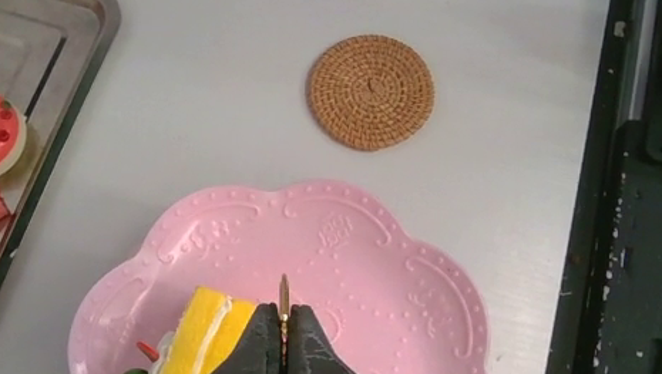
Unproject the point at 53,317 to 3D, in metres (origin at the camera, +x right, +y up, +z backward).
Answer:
(-0.200, -0.094, -0.421)

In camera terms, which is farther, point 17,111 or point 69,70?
point 69,70

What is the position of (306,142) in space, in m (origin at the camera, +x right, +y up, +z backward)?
(-0.020, 0.033, -0.483)

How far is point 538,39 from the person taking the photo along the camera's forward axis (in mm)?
534

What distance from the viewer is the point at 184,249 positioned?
0.769 ft

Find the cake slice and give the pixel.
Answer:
(198,349)

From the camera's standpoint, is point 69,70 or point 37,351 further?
point 69,70

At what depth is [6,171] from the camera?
1.485 feet

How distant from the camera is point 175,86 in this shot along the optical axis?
0.49 m

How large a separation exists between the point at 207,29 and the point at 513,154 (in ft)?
0.88

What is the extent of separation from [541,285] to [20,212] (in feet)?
1.29

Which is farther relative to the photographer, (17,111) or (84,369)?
(17,111)

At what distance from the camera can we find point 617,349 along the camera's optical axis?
449mm

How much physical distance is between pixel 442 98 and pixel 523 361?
213mm

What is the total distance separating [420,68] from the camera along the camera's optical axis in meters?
0.51

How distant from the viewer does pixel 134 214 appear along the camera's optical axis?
452 millimetres

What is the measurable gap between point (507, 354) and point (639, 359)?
0.317 feet

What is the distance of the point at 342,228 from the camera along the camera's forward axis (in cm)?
24.4
